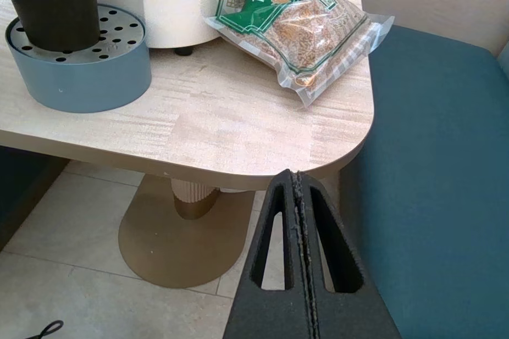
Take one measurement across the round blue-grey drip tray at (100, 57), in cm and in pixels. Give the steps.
Actual size ≈ 11.4 cm
Edge pixels: (19, 71), (148, 49)
Size in pixels = √((148 − 19)² + (71 − 49)²) = 131 px
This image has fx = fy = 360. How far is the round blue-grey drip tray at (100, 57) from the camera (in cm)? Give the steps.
Depth = focal length × actual size / size in pixels = 360 × 11.4 / 131 = 31.3 cm
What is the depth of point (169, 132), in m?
0.329
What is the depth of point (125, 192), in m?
1.159
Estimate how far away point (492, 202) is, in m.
0.749
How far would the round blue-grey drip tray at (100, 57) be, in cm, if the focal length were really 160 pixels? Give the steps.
Depth = focal length × actual size / size in pixels = 160 × 11.4 / 131 = 13.9 cm
